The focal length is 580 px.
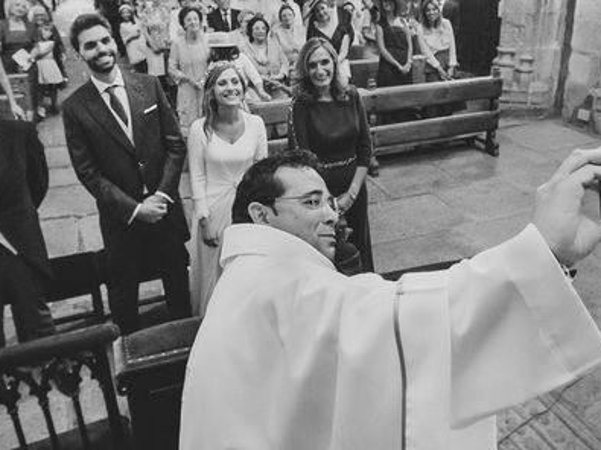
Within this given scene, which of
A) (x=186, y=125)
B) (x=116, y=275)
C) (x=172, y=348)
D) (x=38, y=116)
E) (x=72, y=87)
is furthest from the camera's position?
(x=72, y=87)

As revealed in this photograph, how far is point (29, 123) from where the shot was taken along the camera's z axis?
9.51 feet

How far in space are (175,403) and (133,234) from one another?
123cm

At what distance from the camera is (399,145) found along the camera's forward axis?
6.62m

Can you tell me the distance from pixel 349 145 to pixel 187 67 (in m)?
3.00

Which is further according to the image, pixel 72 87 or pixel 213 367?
pixel 72 87

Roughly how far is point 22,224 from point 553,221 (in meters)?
2.53

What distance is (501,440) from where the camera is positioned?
9.51 feet

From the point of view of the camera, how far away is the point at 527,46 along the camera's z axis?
7.98 meters

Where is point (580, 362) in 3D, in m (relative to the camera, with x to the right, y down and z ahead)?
(0.47, 0.23, 1.06)

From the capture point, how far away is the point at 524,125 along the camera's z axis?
25.6 feet

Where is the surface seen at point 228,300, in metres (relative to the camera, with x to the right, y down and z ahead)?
(-0.15, 0.16, 1.21)

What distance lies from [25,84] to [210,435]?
7.44 metres

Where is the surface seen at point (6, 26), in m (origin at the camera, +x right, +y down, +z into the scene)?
(-3.69, -2.49, 6.80)

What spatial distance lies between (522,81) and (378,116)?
2.25 meters

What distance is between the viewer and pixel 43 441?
2.56m

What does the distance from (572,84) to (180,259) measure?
21.5 ft

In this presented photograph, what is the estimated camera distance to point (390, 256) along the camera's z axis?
4.61 m

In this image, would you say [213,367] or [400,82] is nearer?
[213,367]

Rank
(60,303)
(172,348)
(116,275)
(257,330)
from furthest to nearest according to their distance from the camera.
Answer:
(60,303) > (116,275) > (172,348) > (257,330)

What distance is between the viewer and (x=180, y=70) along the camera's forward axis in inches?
235

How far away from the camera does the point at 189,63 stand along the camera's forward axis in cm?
596

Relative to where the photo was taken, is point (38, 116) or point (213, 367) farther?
point (38, 116)
